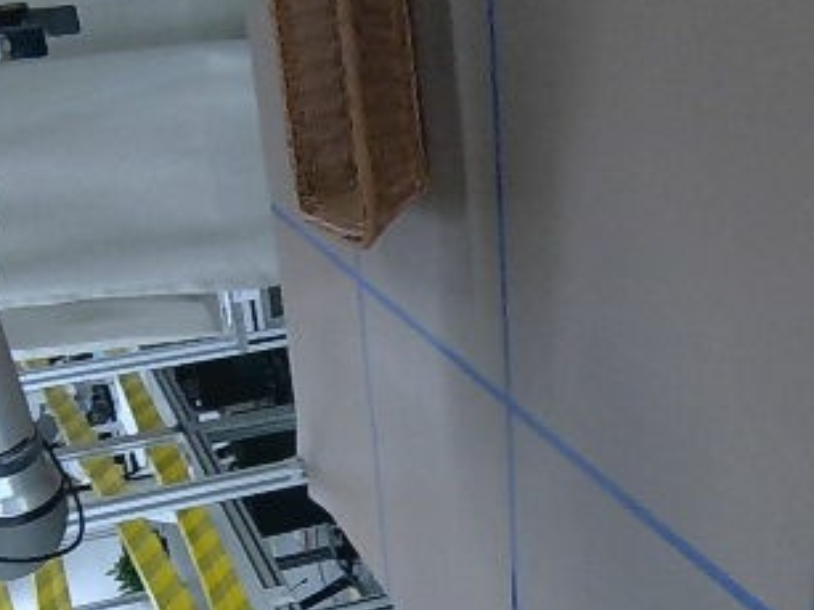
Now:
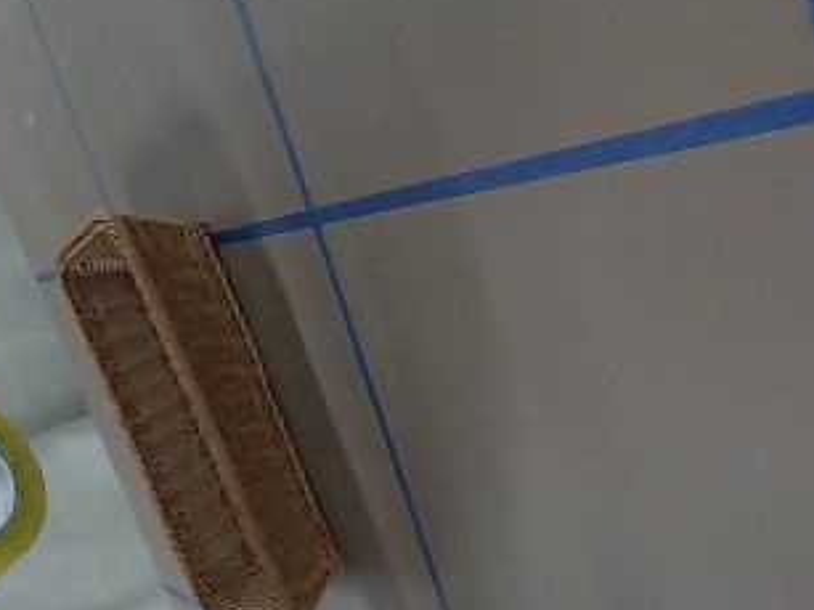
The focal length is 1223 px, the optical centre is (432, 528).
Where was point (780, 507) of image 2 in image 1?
[774, 140]
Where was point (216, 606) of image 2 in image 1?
[311, 204]
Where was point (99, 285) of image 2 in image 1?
out of view
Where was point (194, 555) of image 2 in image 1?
[305, 156]
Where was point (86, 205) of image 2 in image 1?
out of view
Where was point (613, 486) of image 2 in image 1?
[659, 115]
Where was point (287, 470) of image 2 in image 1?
[404, 83]
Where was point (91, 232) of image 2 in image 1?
out of view
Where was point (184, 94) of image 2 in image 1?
out of view
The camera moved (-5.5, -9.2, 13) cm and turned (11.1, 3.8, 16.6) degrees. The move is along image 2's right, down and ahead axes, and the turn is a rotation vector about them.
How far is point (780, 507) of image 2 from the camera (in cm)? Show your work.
In image 1: (774, 140)
Lens distortion: small
With the camera's turn undone = (774, 140) rotated by (-11.1, -3.8, -16.6) degrees = (591, 325)
Shift in x = 591 - 780 = -189 px
Pixels from centre = 591 - 432 = 159 px
Depth = (focal length × move right - pixels from centre × move ahead) / shift = (1223 × (-5.5) - 159 × 13) / (-189) = (-6726.5 - 2067) / (-189) = -8793.5 / (-189) = 46.5 cm
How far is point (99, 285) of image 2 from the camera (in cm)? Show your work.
In image 1: out of view, so can't triangulate
Estimated depth ≈ 102.2 cm
